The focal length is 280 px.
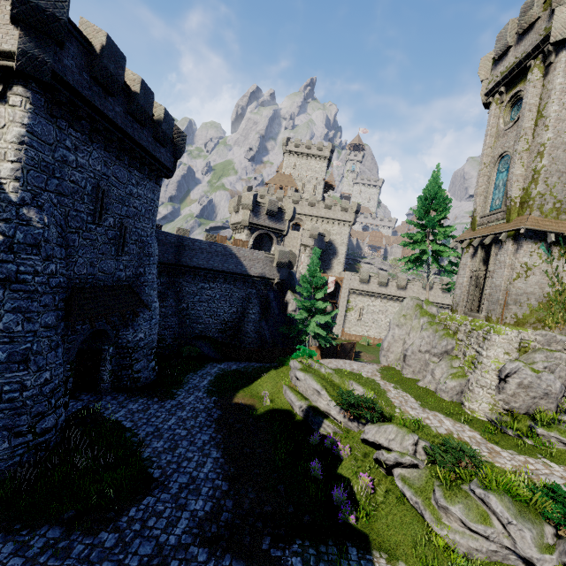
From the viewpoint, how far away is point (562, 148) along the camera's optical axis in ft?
52.9

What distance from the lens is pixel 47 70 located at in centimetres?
962

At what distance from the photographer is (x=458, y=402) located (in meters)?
17.2

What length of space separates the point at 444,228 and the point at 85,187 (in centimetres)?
2795

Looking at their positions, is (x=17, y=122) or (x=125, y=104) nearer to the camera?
(x=17, y=122)

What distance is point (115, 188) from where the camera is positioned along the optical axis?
581 inches

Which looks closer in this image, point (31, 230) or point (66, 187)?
point (31, 230)

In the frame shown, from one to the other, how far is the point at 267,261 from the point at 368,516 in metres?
22.4

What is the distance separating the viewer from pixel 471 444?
12680 mm

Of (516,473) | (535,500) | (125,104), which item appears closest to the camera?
(535,500)

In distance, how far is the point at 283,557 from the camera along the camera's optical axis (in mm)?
8469

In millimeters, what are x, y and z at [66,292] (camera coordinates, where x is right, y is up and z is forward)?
(-9688, -416, 12680)

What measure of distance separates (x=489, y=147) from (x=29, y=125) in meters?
26.5

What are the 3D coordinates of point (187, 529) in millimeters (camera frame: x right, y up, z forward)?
(-3086, -7921, 9102)

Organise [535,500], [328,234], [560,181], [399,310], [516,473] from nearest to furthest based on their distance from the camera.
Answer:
1. [535,500]
2. [516,473]
3. [560,181]
4. [399,310]
5. [328,234]

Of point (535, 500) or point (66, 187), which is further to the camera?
point (66, 187)

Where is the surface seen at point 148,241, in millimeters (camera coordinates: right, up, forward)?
(-8898, 2713, 18672)

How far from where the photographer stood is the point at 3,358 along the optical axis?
9656 millimetres

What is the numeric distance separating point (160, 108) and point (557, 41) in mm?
22792

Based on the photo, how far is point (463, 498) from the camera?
31.0 ft

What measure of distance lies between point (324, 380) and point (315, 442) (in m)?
3.63

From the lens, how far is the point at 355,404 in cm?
1482

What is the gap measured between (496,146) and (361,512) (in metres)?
24.0
